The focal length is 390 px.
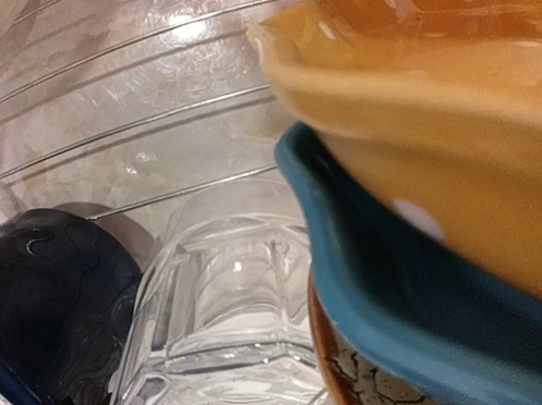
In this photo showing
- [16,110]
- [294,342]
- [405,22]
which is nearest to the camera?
[294,342]

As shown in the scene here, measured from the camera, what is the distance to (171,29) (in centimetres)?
14.8

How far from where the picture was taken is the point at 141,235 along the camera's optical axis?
0.569 feet

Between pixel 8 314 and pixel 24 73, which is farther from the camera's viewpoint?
pixel 24 73

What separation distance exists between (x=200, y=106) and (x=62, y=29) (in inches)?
2.93

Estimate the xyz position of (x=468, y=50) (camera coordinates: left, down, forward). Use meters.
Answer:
(-0.080, -0.062, 0.134)

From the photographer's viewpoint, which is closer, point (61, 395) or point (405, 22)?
point (61, 395)

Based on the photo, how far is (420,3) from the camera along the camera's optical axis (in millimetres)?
133

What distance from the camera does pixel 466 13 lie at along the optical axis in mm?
136

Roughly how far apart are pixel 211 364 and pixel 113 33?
14.1cm

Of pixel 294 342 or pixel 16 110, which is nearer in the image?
pixel 294 342

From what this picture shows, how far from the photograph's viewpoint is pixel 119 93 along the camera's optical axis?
0.508 ft

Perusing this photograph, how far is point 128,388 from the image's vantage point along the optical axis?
0.074 m

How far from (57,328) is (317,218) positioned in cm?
7.9

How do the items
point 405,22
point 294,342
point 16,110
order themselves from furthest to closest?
point 16,110 > point 405,22 > point 294,342

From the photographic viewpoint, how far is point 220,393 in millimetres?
74

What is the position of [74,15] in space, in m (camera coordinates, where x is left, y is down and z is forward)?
(0.086, -0.085, 0.142)

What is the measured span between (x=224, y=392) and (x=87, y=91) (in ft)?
0.457

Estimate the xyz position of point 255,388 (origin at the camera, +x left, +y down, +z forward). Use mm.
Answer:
(3, 39, 74)

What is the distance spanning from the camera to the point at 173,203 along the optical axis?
6.72 inches

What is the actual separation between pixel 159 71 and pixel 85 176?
0.196ft

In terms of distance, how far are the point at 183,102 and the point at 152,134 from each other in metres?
0.020

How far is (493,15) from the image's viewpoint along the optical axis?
13.6cm
